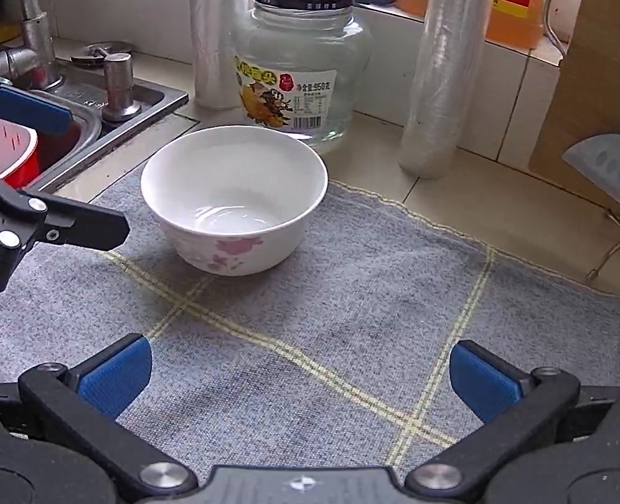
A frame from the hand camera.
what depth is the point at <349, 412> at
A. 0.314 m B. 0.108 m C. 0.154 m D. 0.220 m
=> D
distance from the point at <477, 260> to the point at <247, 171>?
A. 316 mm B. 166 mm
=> B
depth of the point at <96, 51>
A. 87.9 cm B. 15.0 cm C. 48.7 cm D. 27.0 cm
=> C
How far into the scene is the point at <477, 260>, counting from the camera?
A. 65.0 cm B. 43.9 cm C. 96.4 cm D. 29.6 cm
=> D
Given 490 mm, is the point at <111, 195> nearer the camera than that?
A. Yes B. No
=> A
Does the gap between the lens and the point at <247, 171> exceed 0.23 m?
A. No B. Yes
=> B
